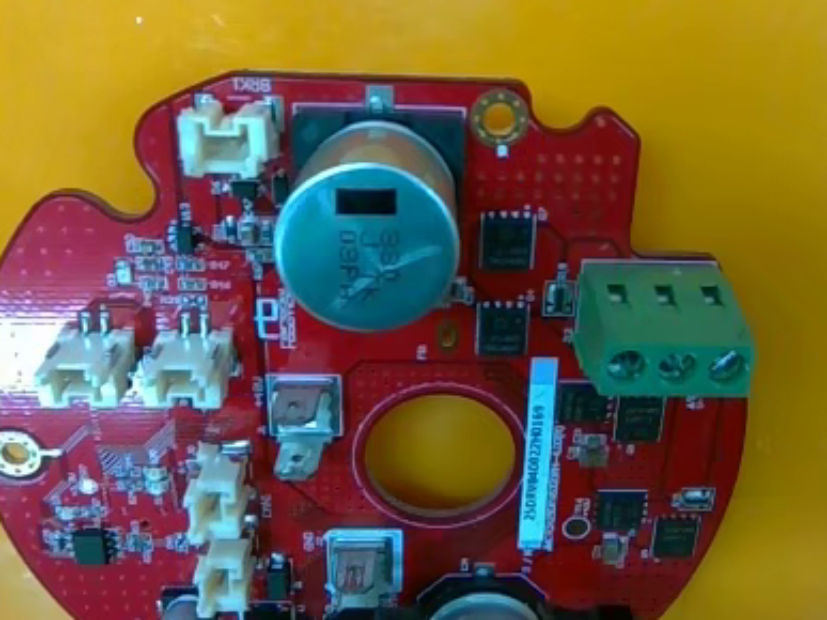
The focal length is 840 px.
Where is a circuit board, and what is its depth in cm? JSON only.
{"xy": [383, 385], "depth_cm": 10.2}
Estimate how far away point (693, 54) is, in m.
0.096
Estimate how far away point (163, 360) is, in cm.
9.5
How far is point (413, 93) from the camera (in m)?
0.095
